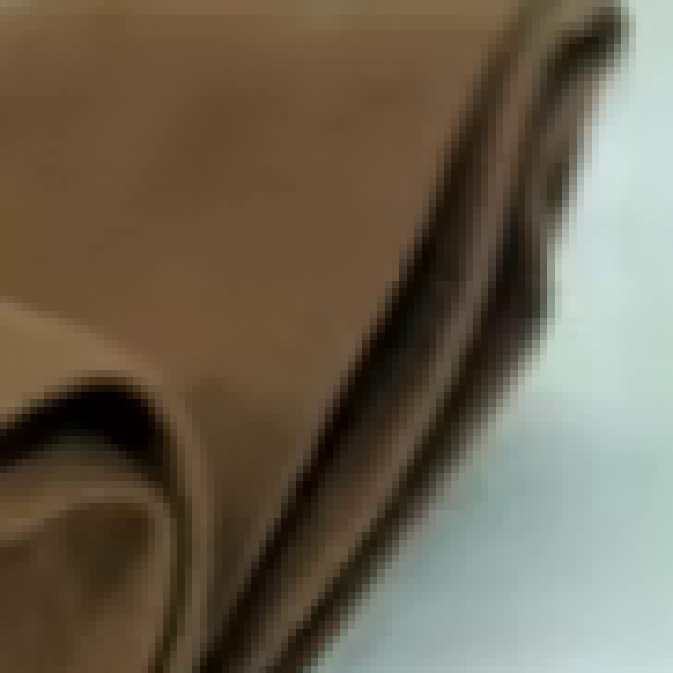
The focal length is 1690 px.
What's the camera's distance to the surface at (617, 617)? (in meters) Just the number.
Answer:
0.236
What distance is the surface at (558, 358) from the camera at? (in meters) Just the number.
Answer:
0.231
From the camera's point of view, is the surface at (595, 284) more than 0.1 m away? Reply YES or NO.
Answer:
YES.
